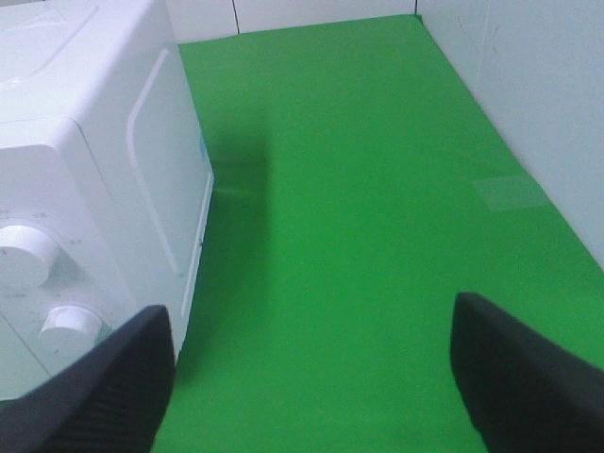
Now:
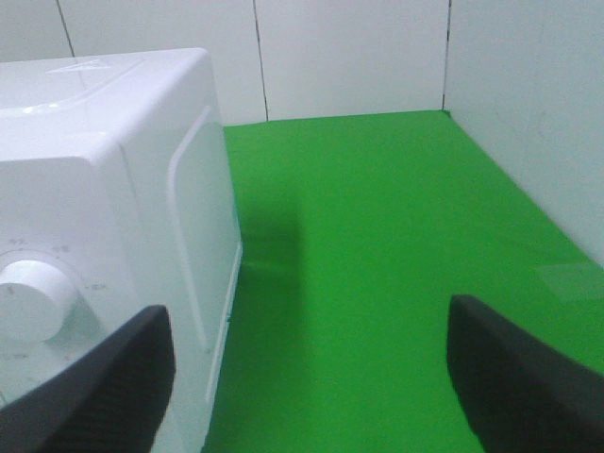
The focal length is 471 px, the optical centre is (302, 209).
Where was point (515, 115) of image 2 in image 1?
[477, 29]
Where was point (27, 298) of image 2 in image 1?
[18, 256]
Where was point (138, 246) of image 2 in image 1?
[104, 208]
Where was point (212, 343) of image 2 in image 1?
[187, 266]
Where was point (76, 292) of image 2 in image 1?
[58, 246]
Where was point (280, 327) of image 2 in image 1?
[249, 247]
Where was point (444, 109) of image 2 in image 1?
[416, 12]
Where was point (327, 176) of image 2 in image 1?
[295, 96]
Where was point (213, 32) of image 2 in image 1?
out of view
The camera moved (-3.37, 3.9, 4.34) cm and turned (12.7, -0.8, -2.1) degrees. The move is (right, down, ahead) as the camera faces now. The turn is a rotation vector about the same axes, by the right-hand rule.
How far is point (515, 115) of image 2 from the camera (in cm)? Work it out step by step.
In image 1: (477, 29)
Lens distortion: small
Without the rotation = (477, 29) rotated by (-12.7, 0.8, 2.1) degrees = (479, 147)
Shift in x = 479 - 515 = -36 px
Pixels from centre = 479 - 302 = 177 px
Depth = (focal length × move right - pixels from centre × move ahead) / shift = (471 × (-3.37) - 177 × 4.34) / (-36) = (-1587.27 - 768.18) / (-36) = -2355.45 / (-36) = 65.4 cm
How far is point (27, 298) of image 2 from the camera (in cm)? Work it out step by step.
In image 1: (18, 256)
Lens distortion: small
Without the rotation = (18, 256) rotated by (-12.7, 0.8, 2.1) degrees = (11, 354)
Shift in y = 354 - 298 = 56 px
Pixels from centre = 354 - 209 = 145 px
Depth = (focal length × move down - pixels from centre × move ahead) / shift = (471 × 3.9 - 145 × 4.34) / 56 = (1836.9 - 629.3) / 56 = 1207.6 / 56 = 21.6 cm
